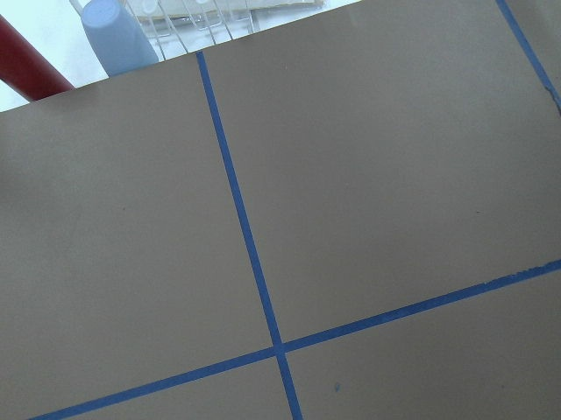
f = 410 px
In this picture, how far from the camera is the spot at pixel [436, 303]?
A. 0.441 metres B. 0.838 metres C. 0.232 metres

A. 0.441 metres

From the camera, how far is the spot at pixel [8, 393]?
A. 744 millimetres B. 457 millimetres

B. 457 millimetres

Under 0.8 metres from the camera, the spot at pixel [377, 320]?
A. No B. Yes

B. Yes

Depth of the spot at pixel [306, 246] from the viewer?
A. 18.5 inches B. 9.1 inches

A. 18.5 inches

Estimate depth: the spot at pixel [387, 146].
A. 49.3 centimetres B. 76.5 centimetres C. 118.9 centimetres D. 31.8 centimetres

A. 49.3 centimetres

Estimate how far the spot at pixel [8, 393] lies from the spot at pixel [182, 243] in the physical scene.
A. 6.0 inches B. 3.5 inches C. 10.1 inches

C. 10.1 inches

